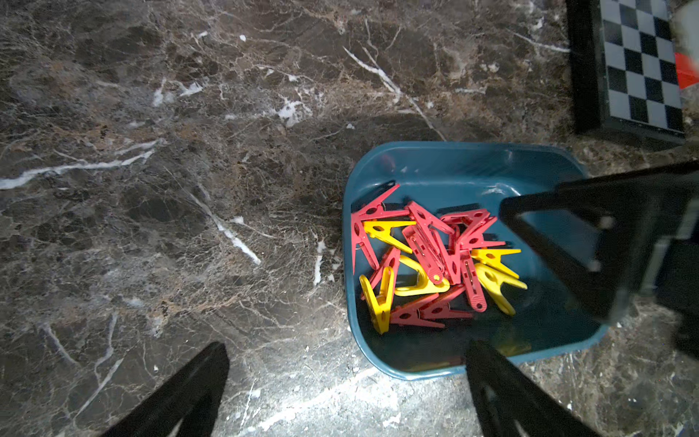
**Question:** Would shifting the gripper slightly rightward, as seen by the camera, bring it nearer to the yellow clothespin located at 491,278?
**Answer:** yes

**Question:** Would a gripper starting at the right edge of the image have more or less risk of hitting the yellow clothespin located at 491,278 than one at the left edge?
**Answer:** more

